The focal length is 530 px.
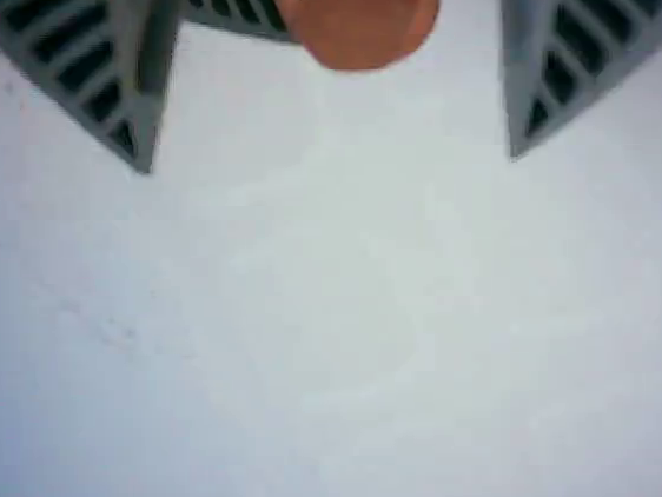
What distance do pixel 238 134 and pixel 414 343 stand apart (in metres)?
0.16

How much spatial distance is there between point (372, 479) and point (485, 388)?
0.08 meters

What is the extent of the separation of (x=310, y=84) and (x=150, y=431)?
0.699 ft

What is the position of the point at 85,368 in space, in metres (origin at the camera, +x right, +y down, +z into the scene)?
(-0.120, 0.058, 0.257)

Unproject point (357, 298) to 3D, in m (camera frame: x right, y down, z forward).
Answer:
(0.015, 0.029, 0.307)

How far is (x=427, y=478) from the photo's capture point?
0.27 meters

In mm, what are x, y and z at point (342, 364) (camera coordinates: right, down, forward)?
(6, 63, 288)

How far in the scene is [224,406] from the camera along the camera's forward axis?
10.41 inches

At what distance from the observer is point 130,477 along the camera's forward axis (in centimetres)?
24.2

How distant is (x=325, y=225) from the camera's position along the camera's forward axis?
320 millimetres

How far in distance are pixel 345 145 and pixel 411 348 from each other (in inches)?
5.01

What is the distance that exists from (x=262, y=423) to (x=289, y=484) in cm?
3.2

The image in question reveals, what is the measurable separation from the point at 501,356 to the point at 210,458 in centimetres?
17.2

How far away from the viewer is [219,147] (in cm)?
31.8

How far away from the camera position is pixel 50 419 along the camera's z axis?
0.24 metres

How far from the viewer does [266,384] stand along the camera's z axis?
27.4cm

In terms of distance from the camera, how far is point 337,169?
325 millimetres

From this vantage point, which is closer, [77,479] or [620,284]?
[77,479]

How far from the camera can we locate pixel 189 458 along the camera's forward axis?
251mm

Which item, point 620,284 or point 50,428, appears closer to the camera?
point 50,428
